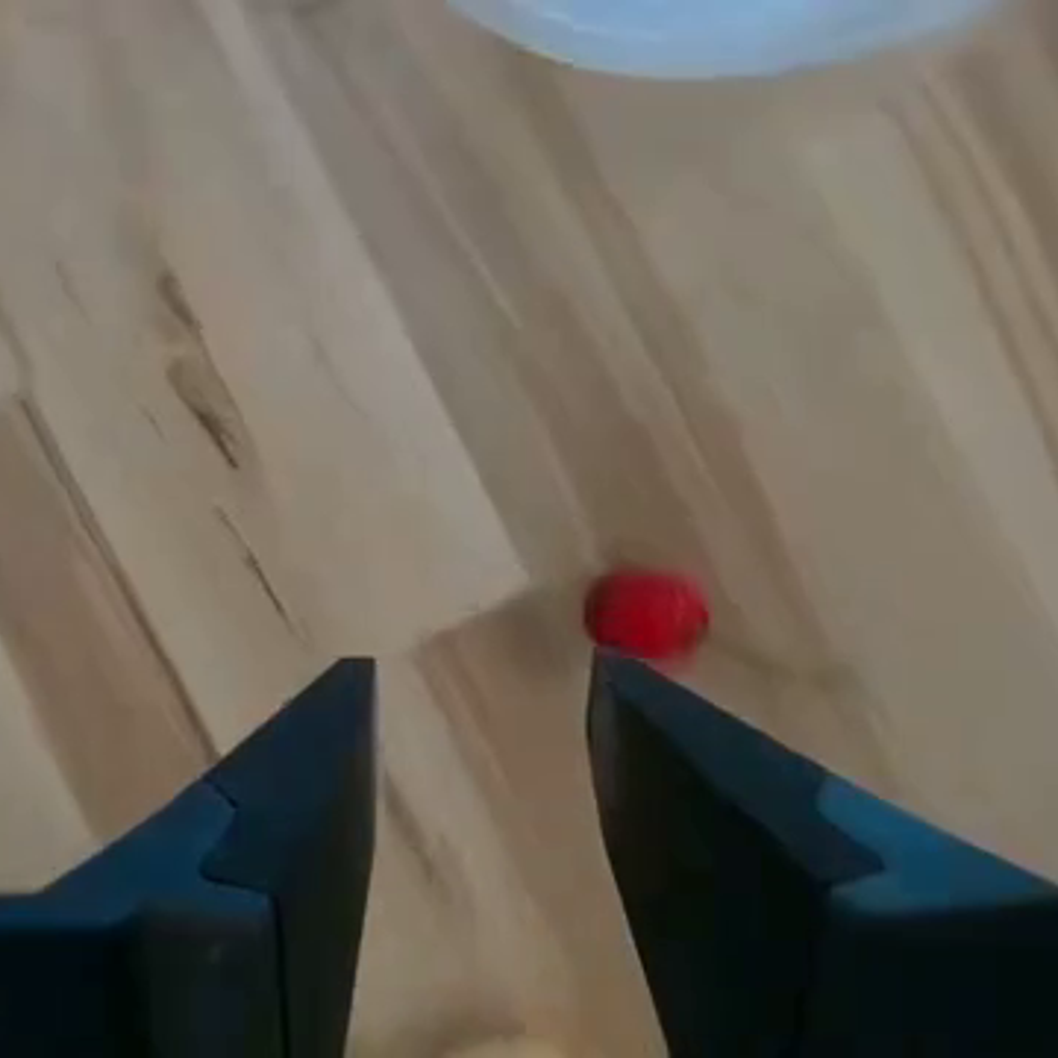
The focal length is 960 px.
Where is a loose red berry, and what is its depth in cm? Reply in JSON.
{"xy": [645, 612], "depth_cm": 19.8}
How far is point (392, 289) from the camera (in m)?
0.214
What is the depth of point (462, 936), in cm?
22.0
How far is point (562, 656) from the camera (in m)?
0.209
